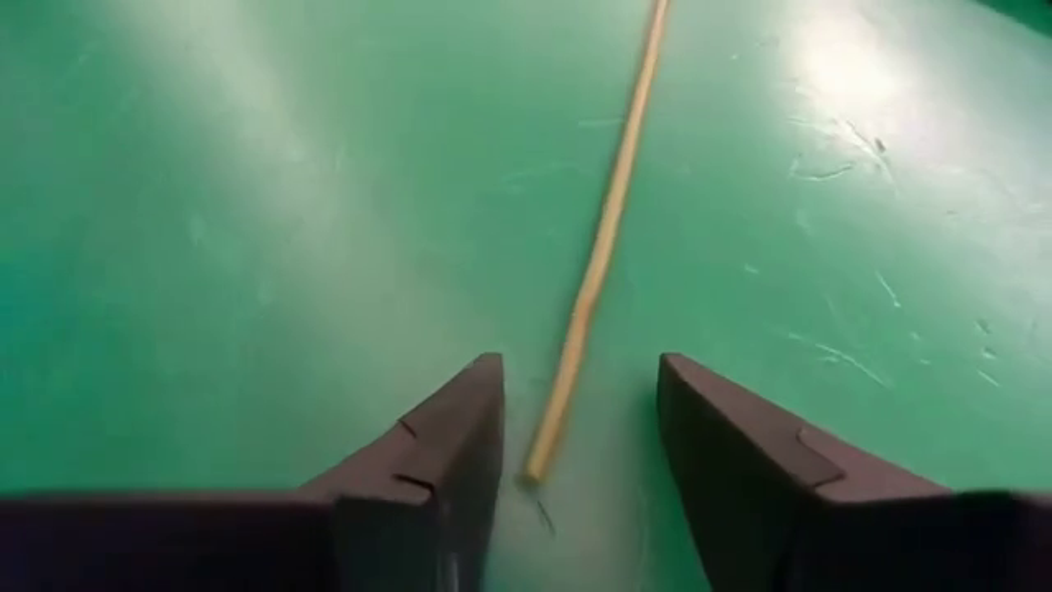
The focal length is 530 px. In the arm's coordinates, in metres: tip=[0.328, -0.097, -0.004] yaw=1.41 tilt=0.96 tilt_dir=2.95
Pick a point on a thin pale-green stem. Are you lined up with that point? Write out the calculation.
Thin pale-green stem: pixel (599, 260)
Going straight down, the gripper lands at: (576, 385)
Error right in the picture ≈ 0.007 m
Error up in the picture ≈ 0.028 m
Picture right, in the arm's axes = (cos(yaw), sin(yaw)) = (cos(1.41), sin(1.41)) = (0.160, 0.987)
Picture up, in the arm's axes = (-sin(yaw), cos(yaw)) = (-0.987, 0.160)
Move = error right × picture right + error up × picture up = 0.007 × (0.160, 0.987) + 0.028 × (-0.987, 0.160) = (-0.027, 0.011) m
Target = tip + move = (0.328, -0.097) + (-0.027, 0.011) = (0.301, -0.086) m
Length of the move = √((-0.027)² + 0.011²) = 0.029 m
Lined up (within 0.02 m)? 0.029 ≥ 0.02, so no
